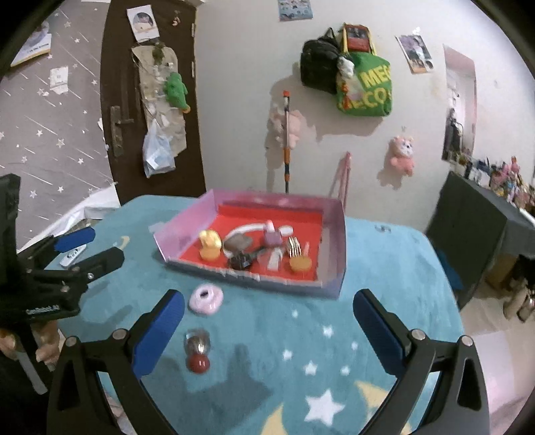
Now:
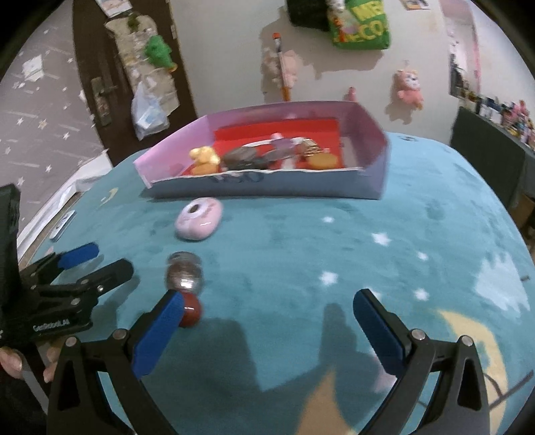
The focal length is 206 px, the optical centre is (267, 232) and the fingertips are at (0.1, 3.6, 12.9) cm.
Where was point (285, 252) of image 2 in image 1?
[263, 334]
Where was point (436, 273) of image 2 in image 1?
[361, 357]
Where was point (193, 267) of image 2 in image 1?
[204, 339]
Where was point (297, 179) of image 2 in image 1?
[278, 285]
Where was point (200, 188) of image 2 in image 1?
[206, 273]
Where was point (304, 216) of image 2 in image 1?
[279, 310]
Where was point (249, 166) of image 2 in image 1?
[244, 259]
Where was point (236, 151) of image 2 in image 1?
[236, 236]
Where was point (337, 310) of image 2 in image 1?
[289, 373]
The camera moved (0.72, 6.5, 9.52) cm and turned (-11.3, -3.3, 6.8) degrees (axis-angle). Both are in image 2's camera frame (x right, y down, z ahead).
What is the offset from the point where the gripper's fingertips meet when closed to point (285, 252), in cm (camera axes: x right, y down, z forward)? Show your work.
Match in image 1: (263, 334)
Lens distortion: too large to triangulate
Depth ≈ 16.8 cm
Right of the camera = (x − centre x) × depth ÷ focal length = (285 − 267) × 16.8 ÷ 206 = 1.5 cm
Down from the camera = (y − centre y) × depth ÷ focal length = (252 − 232) × 16.8 ÷ 206 = 1.6 cm
Offset = (right, down, depth) − fingertips = (1.5, 1.6, 16.8) − (0.1, 3.6, 12.9) = (1.4, -2.0, 3.9) cm
Between the fingers? no
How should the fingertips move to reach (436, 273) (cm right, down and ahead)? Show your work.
Match in image 1: (361, 357)
Lens distortion: too large to triangulate
Depth ≈ 12.2 cm
Right of the camera ≈ 13.7 cm
Down from the camera ≈ 3.3 cm
Offset = (right, down, depth) − fingertips = (13.7, 3.3, 12.2) − (0.1, 3.6, 12.9) = (13.6, -0.3, -0.7) cm
Between the fingers? no
